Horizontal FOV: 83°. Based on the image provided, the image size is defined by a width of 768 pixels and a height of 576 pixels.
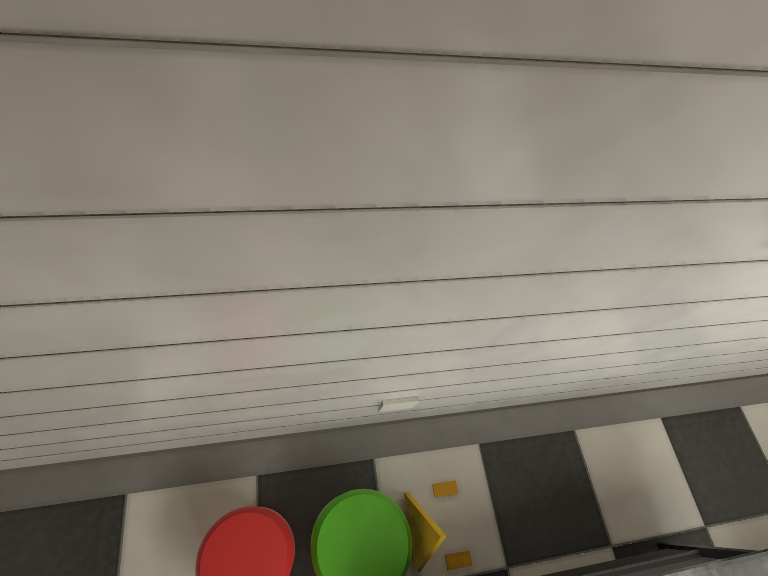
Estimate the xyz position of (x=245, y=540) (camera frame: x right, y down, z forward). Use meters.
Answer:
(-0.707, 1.290, 2.220)

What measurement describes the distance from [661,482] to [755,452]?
0.886 metres

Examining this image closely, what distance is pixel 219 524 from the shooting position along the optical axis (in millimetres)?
2240

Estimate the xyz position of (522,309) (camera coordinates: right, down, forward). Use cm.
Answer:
(43.8, 6.8, 137.3)

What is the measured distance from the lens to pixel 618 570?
2.461 metres

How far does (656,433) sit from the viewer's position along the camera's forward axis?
323.7 cm

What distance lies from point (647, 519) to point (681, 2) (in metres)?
3.408

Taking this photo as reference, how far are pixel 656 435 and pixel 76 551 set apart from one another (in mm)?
3830

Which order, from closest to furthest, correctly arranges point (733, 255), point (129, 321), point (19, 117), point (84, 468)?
point (19, 117), point (129, 321), point (733, 255), point (84, 468)

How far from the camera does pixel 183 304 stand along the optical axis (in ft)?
3.312

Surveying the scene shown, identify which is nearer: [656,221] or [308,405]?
[656,221]

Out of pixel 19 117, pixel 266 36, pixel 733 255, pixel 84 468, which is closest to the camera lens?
pixel 266 36

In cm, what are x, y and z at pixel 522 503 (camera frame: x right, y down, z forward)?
(91.4, 142.2, 286.9)

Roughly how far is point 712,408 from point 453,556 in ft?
7.829

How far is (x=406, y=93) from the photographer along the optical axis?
0.570 meters

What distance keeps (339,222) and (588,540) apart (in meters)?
3.032

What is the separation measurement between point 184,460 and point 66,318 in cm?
203.5

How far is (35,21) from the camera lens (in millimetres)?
429

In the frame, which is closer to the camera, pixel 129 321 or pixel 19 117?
pixel 19 117

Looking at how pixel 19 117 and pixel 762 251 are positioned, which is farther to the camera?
pixel 762 251

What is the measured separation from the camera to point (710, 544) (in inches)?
115.56

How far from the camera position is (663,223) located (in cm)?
99.6

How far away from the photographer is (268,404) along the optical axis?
202.7 cm
